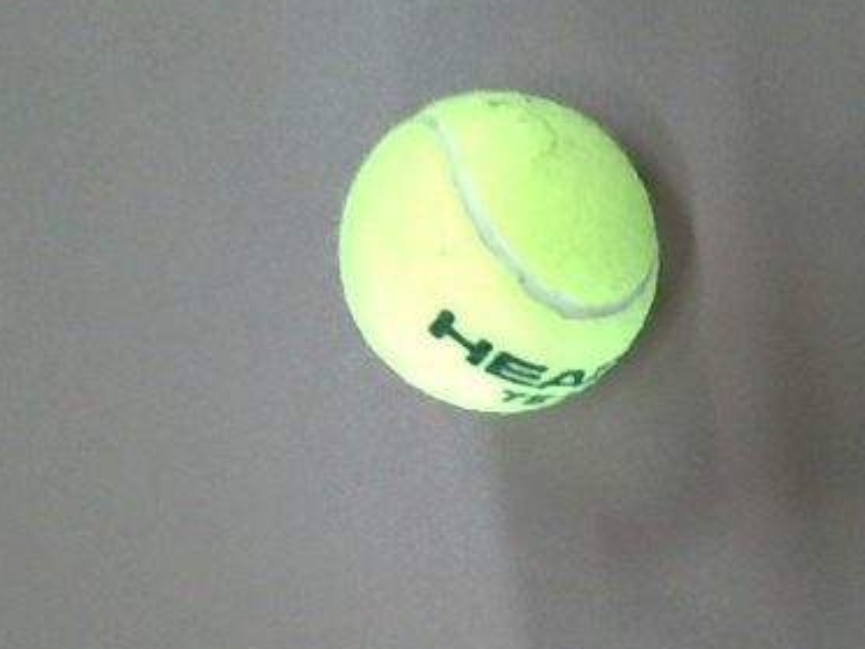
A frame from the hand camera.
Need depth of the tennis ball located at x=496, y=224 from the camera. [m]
roughly 0.16m
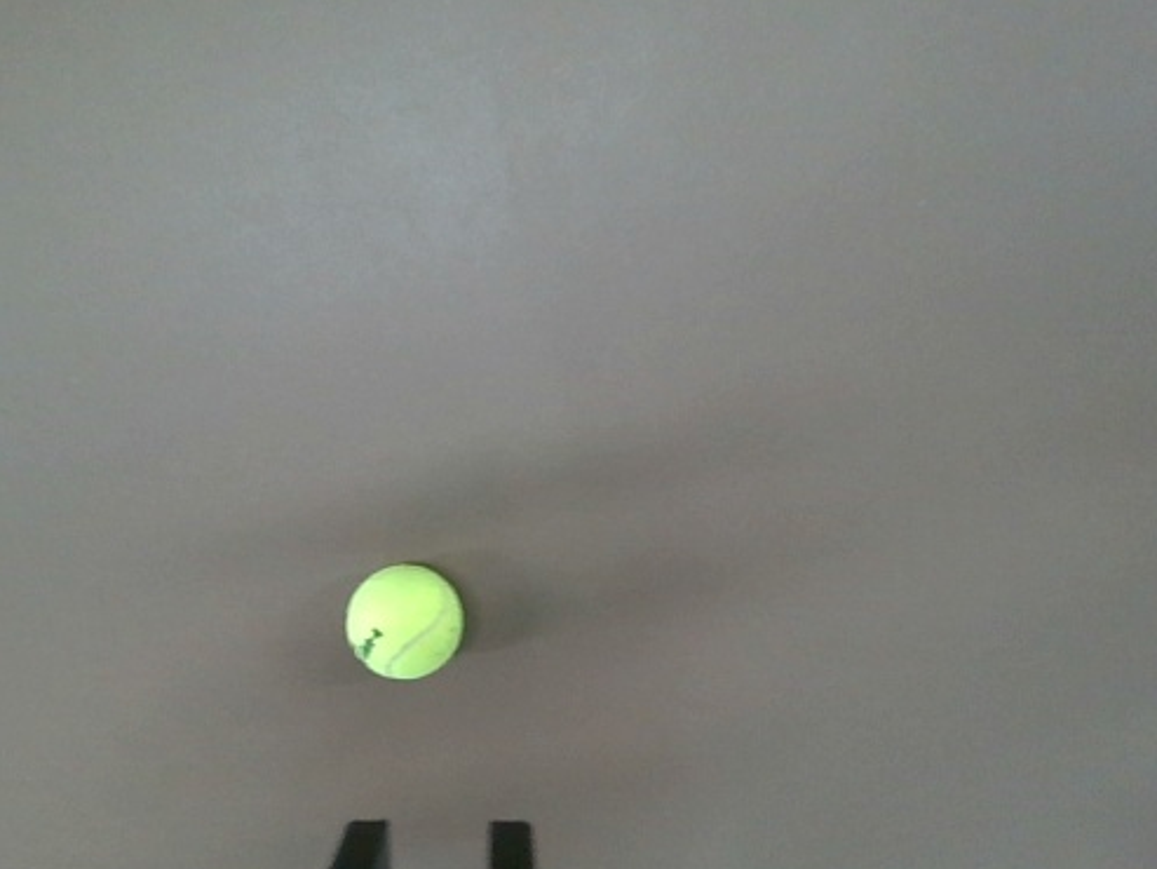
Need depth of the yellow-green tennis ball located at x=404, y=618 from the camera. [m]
roughly 0.51m
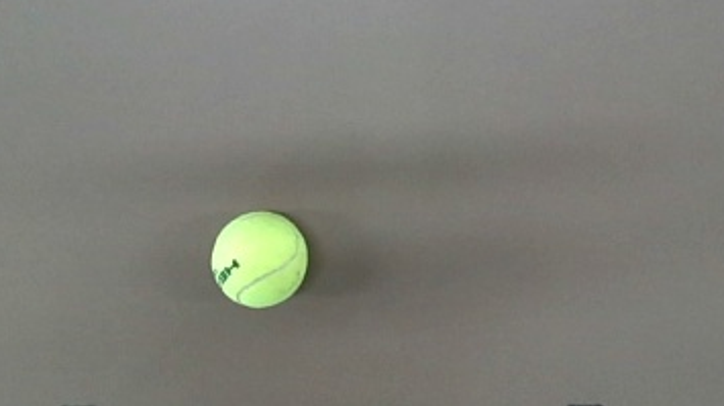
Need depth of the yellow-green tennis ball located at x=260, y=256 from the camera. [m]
roughly 0.53m
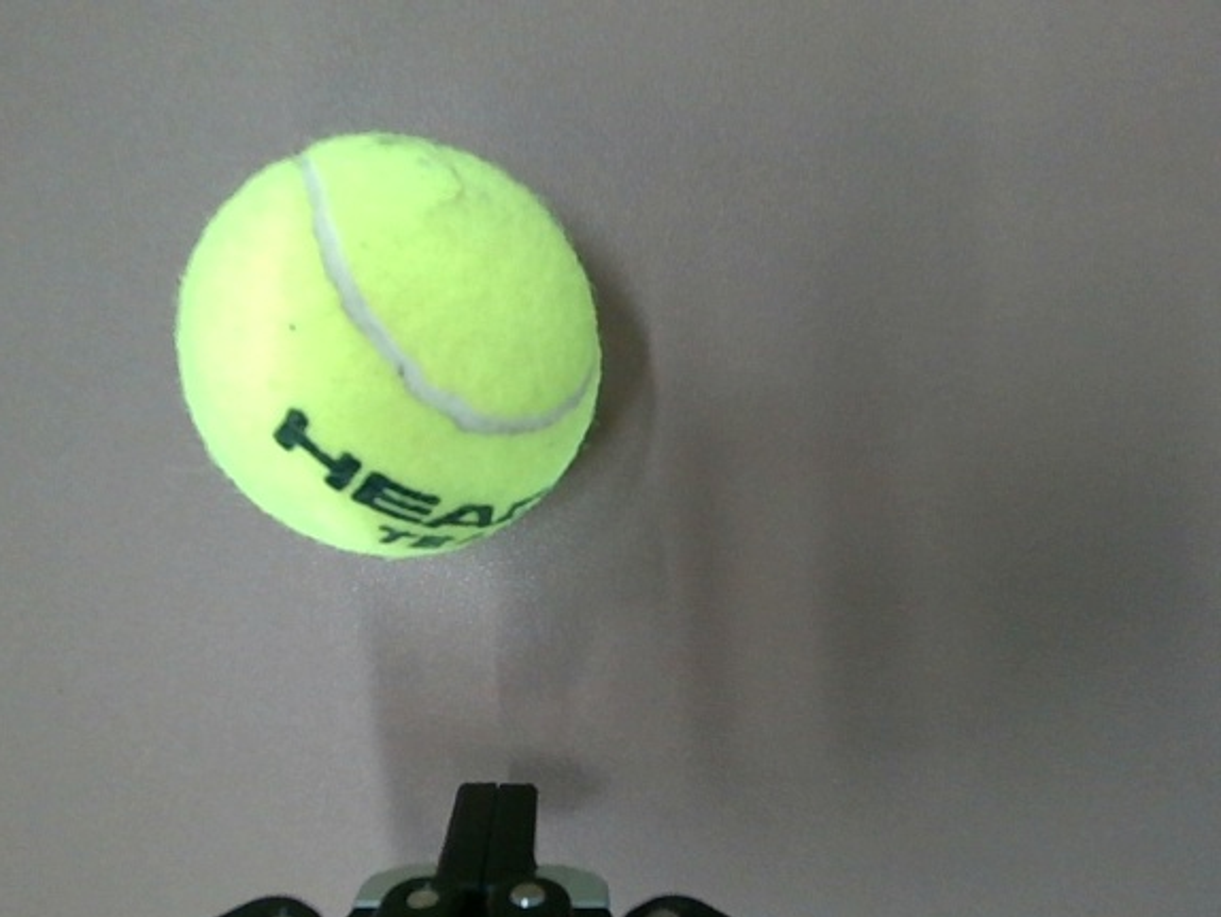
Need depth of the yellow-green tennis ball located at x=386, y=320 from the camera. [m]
roughly 0.10m
